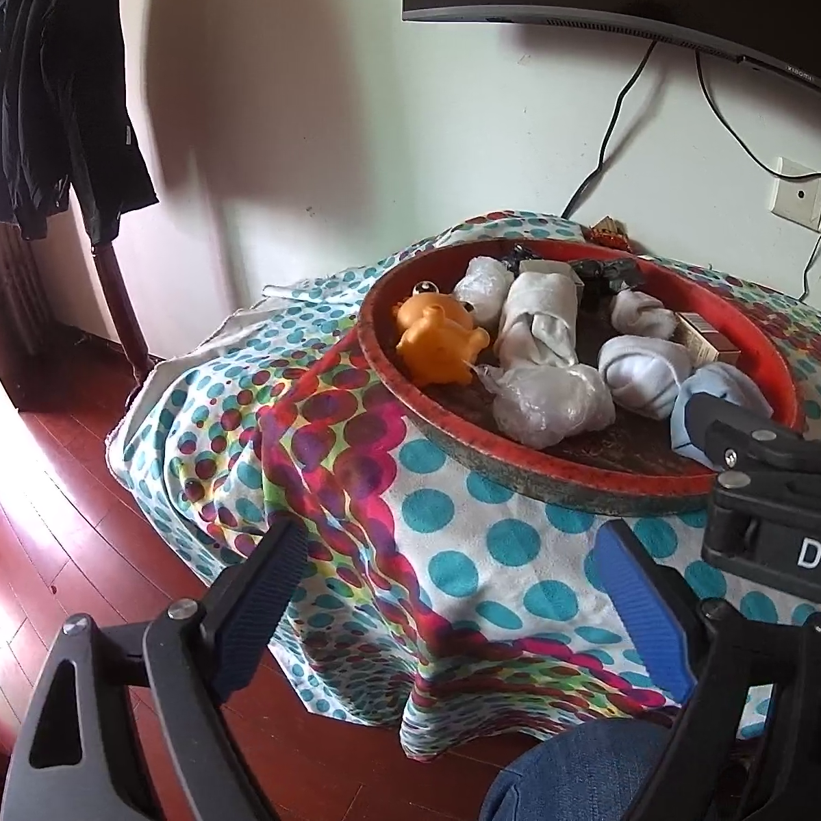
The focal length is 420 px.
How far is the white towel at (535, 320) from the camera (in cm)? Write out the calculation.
Actual span ≈ 4.7 cm
Endpoints: (501, 320), (575, 321)
Span in pixels = √((575 − 501)² + (321 − 320)²) = 74 px
Depth = focal length × actual span / span in pixels = 420 × 4.7 / 74 = 26.7 cm
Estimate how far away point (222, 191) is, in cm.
71.3
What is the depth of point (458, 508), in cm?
19.6
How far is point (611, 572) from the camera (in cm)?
10.1
